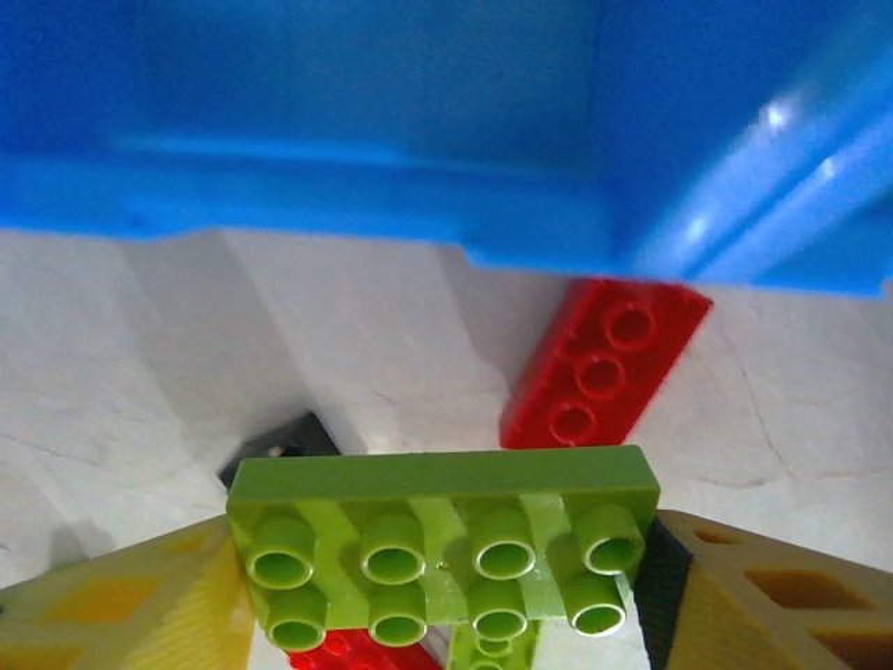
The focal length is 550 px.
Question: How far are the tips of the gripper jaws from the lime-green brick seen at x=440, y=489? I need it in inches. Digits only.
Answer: 0.7

